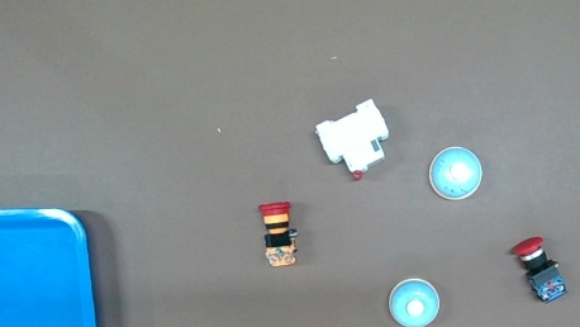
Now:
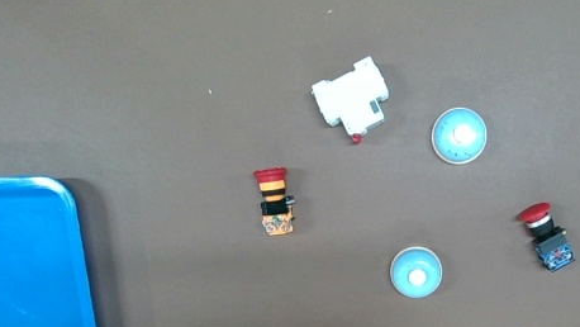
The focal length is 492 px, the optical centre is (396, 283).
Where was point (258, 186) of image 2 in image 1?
[263, 220]
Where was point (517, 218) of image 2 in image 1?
[511, 252]
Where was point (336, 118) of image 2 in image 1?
[338, 156]
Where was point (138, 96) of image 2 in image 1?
[151, 134]
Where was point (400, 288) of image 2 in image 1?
[399, 318]
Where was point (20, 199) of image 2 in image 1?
[32, 230]
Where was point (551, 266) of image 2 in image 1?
[544, 298]
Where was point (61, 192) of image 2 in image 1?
[72, 223]
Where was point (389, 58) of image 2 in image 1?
[389, 101]
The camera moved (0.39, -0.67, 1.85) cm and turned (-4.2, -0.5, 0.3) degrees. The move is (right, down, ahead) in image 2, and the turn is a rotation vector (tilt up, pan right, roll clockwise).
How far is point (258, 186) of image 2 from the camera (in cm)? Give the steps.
Match in image 1: (263, 220)
Lens distortion: small
Corrected for the turn = (263, 220) rotated by (4.2, 0.5, -0.3) degrees = (266, 184)
Parallax in x = 266 − 258 = 8 px, too small to triangulate
Depth ≈ 59.3 cm
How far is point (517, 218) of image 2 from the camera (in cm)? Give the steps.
Match in image 1: (511, 252)
Lens distortion: small
Corrected for the turn = (511, 252) rotated by (4.2, 0.5, -0.3) degrees = (516, 215)
Parallax in y = 215 − 218 = -3 px, too small to triangulate
Depth ≈ 60.0 cm
